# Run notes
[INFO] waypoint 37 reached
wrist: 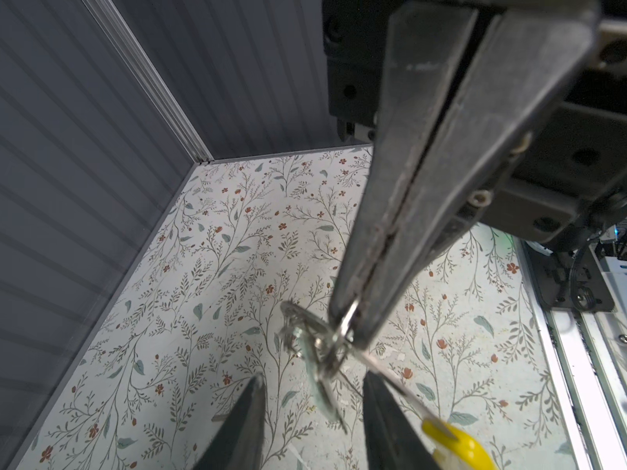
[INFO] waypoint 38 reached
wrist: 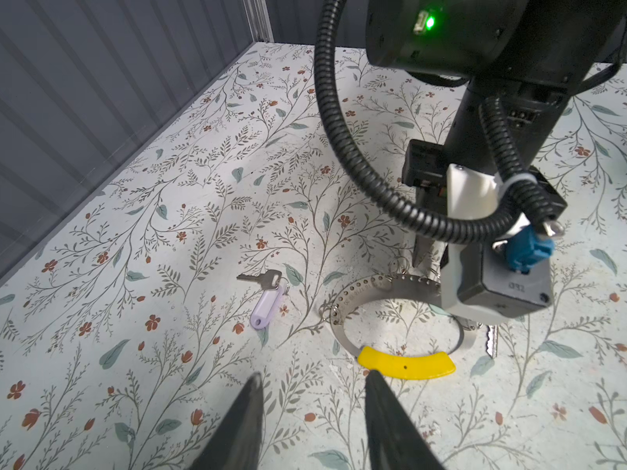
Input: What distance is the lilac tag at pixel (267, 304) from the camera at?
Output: 279 mm
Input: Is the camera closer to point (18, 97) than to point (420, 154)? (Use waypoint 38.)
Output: No
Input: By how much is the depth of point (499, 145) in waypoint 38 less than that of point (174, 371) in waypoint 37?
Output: 285 mm
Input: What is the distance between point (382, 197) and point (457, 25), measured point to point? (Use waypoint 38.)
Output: 87 mm
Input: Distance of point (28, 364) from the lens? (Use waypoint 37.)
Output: 440 mm
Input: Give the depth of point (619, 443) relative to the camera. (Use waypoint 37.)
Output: 254 mm
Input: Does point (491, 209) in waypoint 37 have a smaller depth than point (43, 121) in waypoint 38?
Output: Yes
